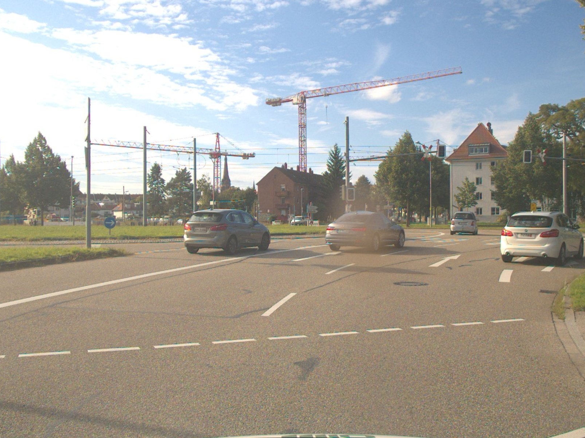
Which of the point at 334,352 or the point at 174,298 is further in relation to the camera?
the point at 174,298

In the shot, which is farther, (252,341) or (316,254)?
(316,254)

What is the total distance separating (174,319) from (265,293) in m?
2.96

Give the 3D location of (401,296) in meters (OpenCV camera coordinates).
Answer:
(2.02, 1.37, 10.92)

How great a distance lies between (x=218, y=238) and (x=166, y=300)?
33.0 ft

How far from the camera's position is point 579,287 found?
10675 mm

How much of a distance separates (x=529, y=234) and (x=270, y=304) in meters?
10.4

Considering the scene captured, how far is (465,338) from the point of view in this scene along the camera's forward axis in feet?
24.0

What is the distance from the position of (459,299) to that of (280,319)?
3890 mm

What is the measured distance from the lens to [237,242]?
69.5ft

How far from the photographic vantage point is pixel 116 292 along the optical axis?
11074 millimetres

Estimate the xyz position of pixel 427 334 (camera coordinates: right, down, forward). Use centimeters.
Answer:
(171, 140, 748)

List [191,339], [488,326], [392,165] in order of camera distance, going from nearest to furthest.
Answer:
[191,339] < [488,326] < [392,165]

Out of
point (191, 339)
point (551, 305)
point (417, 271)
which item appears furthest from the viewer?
point (417, 271)

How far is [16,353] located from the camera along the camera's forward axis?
6.33 meters

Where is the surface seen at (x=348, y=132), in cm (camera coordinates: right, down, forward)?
(452, -662, 4739)

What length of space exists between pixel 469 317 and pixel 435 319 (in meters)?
0.69

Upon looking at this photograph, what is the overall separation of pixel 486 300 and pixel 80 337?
6924 millimetres

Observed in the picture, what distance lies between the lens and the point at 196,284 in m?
12.5

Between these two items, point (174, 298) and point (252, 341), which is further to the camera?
point (174, 298)

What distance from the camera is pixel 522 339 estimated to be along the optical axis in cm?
738

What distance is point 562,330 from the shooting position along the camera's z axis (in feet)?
26.2

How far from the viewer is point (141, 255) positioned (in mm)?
19787
